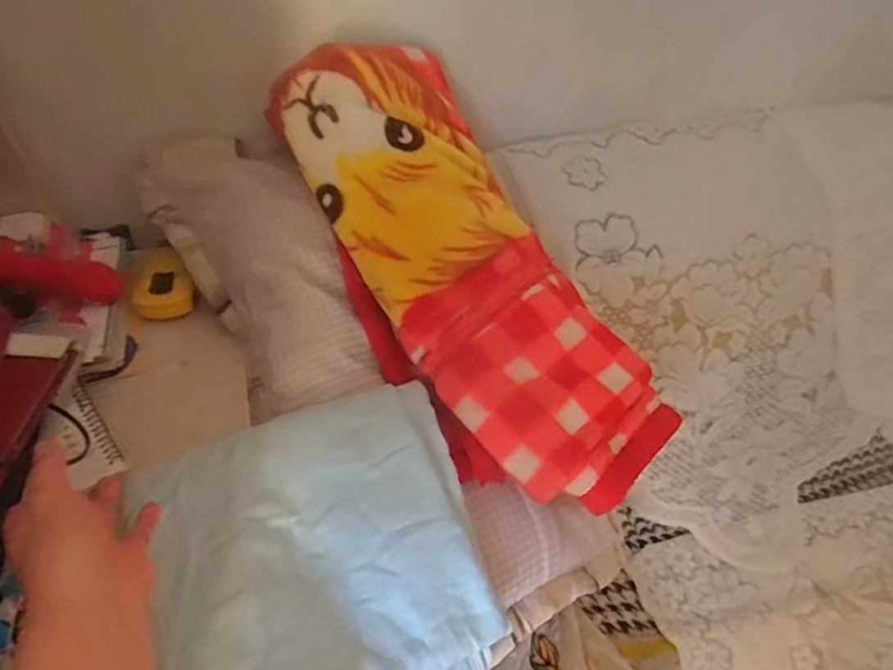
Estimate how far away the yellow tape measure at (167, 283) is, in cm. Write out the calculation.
Endpoints: (163, 245), (163, 321)
Real size ≈ 9.6 cm
Size in pixels = 321 - 245 = 76 px
Focal length ≈ 600 px
Distance = focal length * real size / size in pixels = 600 * 9.6 / 76 = 75.8 cm
